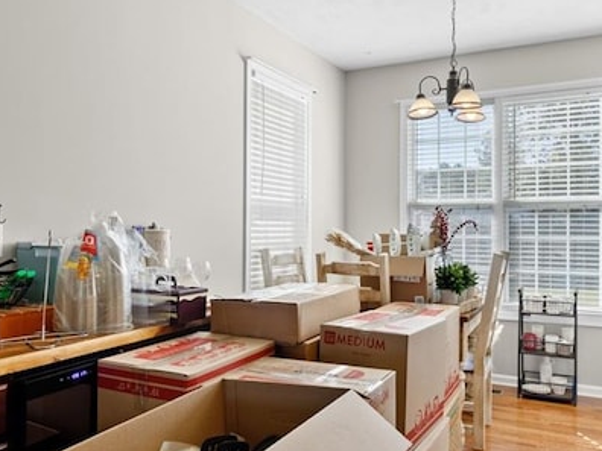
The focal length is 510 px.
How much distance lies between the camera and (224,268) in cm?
338

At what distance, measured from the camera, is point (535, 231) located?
13.3 feet

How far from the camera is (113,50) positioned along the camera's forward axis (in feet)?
8.77

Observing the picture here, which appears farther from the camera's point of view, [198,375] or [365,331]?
[365,331]

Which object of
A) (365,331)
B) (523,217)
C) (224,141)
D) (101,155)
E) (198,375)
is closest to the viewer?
(198,375)

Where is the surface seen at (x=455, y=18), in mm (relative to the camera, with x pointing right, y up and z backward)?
(1113, 1479, -3642)

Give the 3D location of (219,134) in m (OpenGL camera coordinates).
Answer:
(-0.51, 0.58, -3.39)

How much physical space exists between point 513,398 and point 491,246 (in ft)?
4.09

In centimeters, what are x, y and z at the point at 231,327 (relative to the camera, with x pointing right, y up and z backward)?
(-24, -36, -182)

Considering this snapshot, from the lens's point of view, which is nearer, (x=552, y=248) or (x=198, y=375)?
(x=198, y=375)

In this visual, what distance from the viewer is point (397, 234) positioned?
293 cm

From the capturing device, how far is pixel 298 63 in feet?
13.8

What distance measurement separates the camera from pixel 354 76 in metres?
4.90

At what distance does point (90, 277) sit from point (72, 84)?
1.06m

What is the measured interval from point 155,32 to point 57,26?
0.61m

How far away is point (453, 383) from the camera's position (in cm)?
215

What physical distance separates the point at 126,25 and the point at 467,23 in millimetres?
2365

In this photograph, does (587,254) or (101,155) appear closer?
(101,155)

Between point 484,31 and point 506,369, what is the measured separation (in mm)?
2710

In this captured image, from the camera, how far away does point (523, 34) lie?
12.7 ft

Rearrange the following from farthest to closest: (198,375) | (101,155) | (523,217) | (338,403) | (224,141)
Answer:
(523,217) > (224,141) > (101,155) > (198,375) > (338,403)

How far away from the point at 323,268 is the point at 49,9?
71.6 inches

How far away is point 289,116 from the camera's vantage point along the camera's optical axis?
4.10m
